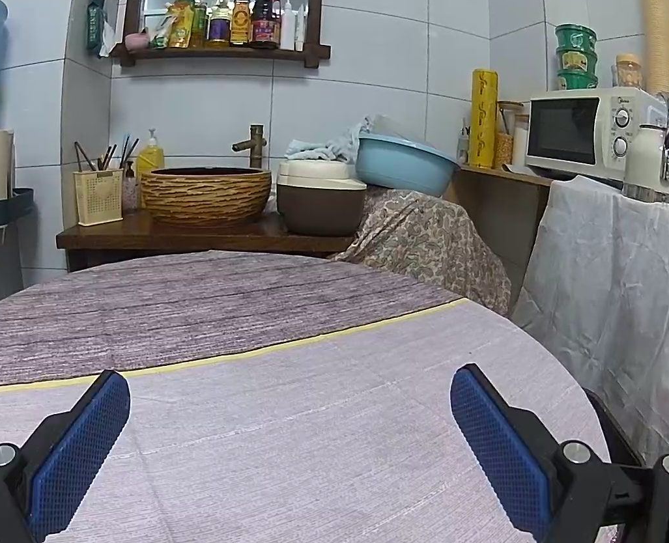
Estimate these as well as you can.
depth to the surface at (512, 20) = 122 cm
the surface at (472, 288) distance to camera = 114 cm
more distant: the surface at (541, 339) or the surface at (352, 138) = the surface at (352, 138)
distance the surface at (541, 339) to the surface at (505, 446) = 96 cm
